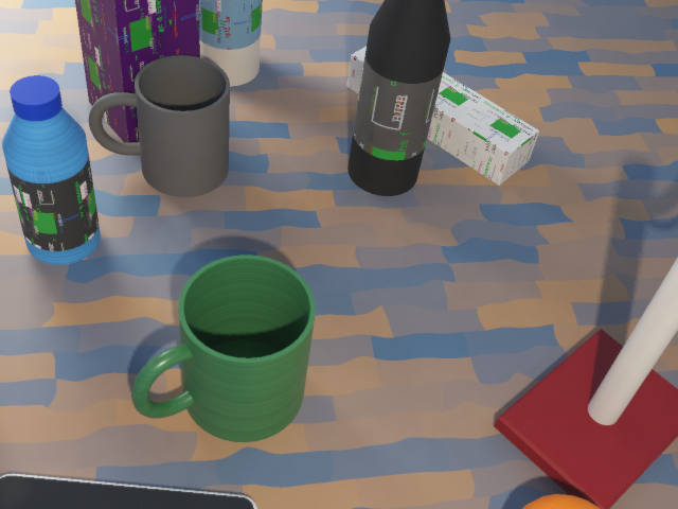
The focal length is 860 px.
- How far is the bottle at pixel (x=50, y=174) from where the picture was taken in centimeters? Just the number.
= 56.1
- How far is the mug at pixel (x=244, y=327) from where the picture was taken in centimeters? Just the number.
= 58.4
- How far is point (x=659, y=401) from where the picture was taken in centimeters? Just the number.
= 58.5
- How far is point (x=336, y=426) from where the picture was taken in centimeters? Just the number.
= 56.2
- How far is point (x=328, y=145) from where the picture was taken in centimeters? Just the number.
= 74.4
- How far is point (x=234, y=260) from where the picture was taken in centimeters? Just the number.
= 53.1
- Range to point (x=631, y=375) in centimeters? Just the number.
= 52.5
